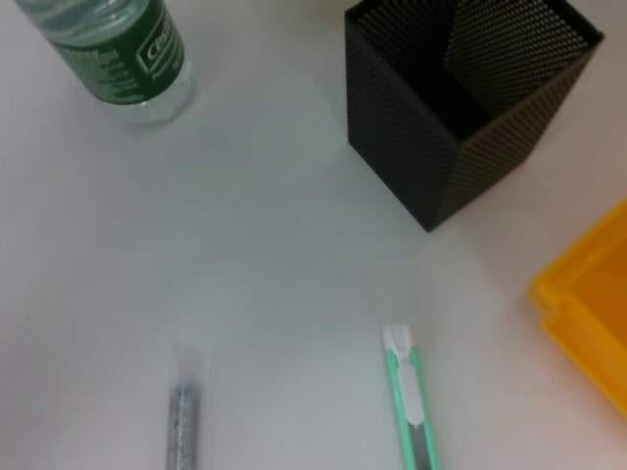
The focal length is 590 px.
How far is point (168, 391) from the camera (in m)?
0.300
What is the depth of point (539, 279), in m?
0.248
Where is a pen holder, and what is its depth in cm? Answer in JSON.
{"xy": [464, 108], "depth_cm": 32.8}
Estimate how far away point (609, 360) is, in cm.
24.1
